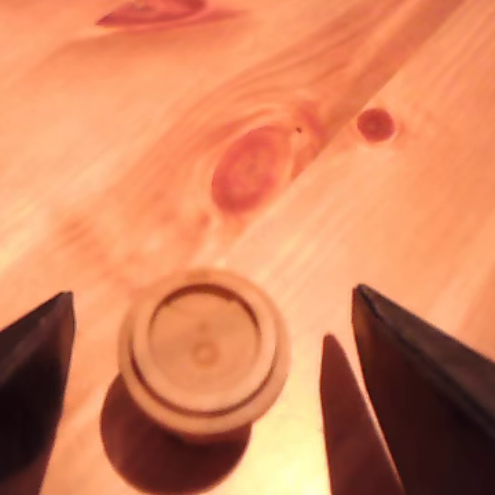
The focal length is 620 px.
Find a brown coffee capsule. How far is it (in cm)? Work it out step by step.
Location: (204, 340)
Edges: (145, 413), (264, 294)
Size in the image = √((264 − 145)² + (413 − 294)²) = 168 px
Actual size ≈ 2.9 cm
Depth = focal length × actual size ÷ size in the image = 620 × 2.9 ÷ 168 = 10.7 cm
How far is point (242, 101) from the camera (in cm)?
18.8
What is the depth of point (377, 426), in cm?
12.9
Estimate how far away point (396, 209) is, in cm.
16.3
